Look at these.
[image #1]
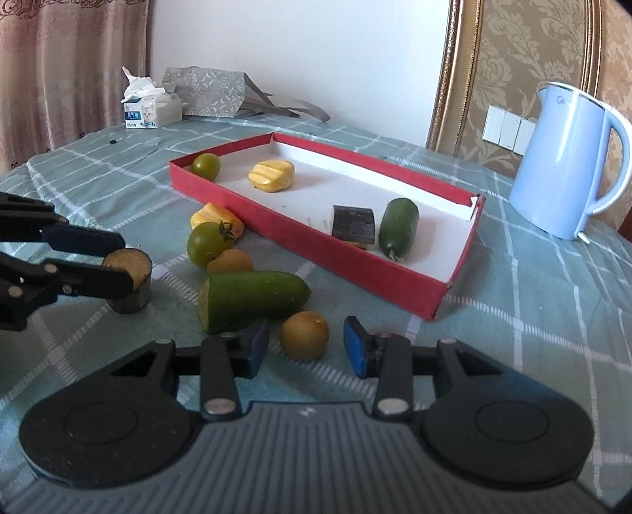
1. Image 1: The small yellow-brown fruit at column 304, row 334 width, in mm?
27 mm
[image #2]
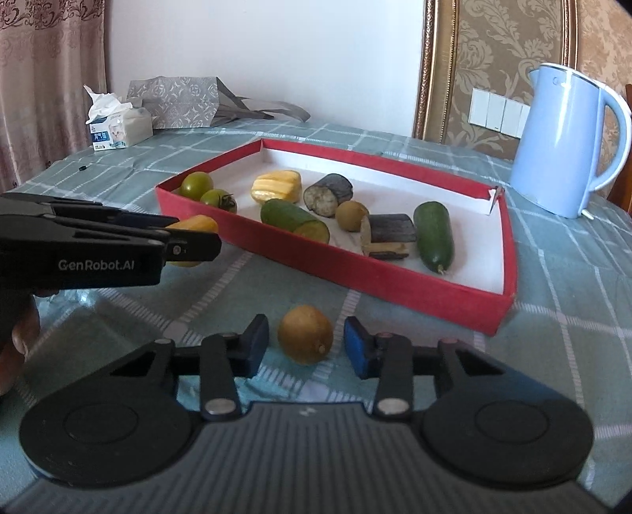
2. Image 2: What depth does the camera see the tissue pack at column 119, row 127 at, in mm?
486 mm
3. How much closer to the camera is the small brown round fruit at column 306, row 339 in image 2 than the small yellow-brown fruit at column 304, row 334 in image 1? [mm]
26 mm
